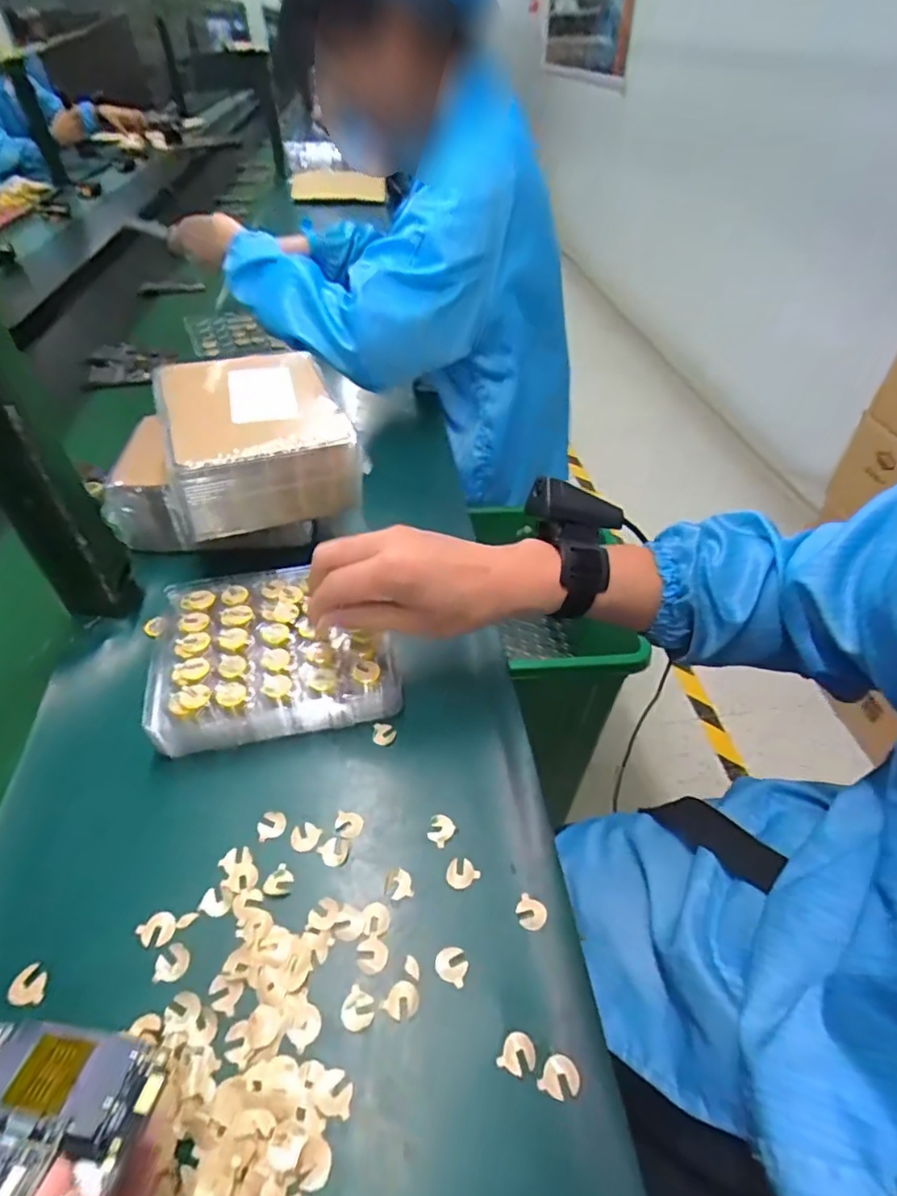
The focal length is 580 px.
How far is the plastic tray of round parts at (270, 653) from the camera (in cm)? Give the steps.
Opposite edges: (144, 698), (392, 653)
Physical span: about 19.8 cm
Span in the image = sqrt((392 - 144)^2 + (698 - 653)^2) = 252 px
Distance from the camera = focal length * physical span / span in the image = 580 * 19.8 / 252 = 45.6 cm
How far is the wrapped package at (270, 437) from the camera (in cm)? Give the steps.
Opposite edges: (166, 464), (357, 436)
Physical span: about 16.5 cm
Span in the image = sqrt((357 - 166)^2 + (464 - 436)^2) = 193 px
Distance from the camera = focal length * physical span / span in the image = 580 * 16.5 / 193 = 49.6 cm
